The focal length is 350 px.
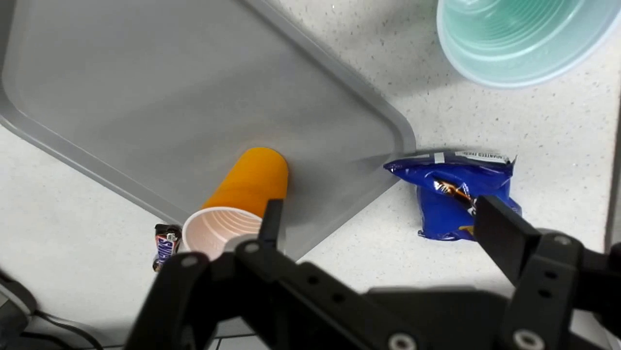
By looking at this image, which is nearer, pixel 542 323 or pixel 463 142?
pixel 542 323

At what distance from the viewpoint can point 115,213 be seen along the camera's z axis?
490 mm

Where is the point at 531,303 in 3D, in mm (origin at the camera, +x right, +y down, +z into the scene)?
(49, 29, 79)

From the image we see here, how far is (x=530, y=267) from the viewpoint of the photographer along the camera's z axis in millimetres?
94

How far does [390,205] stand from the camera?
0.42 m

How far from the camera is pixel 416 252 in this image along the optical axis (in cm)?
46.3

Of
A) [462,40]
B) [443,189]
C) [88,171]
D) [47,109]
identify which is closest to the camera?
[462,40]

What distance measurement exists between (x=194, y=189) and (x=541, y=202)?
1.327 ft

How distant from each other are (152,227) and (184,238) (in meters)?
0.22

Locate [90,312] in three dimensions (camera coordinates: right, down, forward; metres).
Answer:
(-0.415, 0.263, 0.659)

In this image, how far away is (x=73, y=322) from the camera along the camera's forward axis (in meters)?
0.69

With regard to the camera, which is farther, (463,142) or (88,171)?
(88,171)

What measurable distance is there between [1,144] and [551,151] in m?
0.63

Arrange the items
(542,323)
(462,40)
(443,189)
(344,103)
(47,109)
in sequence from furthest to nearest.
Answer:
(47,109) → (344,103) → (443,189) → (462,40) → (542,323)

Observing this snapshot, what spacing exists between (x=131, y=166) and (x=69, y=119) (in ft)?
0.27

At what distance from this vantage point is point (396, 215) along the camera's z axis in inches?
16.95

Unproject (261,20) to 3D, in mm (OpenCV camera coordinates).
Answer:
(-46, -132, 313)

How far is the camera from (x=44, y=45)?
0.35m

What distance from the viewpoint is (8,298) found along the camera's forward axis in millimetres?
605

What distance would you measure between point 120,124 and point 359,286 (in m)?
0.38

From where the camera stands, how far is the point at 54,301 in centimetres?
65.1

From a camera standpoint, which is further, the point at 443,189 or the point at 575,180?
the point at 575,180

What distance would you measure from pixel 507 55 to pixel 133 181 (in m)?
0.42
